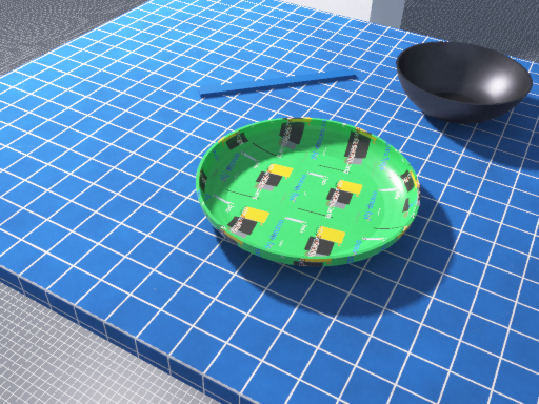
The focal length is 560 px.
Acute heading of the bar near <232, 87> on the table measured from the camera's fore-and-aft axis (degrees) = 71
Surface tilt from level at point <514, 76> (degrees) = 66
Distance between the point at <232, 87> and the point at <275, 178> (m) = 0.207
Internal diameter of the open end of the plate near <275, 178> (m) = 0.230
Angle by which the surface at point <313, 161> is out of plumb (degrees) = 90
